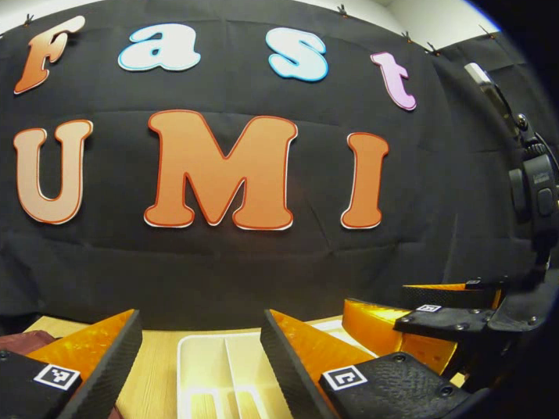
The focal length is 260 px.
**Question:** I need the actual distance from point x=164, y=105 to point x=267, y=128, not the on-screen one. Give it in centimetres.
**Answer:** approximately 22.7 cm

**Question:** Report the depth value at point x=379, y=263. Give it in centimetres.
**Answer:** approximately 68.9 cm

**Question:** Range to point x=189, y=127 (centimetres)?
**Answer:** approximately 45.4 cm

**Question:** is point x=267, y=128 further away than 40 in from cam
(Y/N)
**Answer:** N

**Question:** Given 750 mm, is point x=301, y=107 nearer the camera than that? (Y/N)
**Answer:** Y

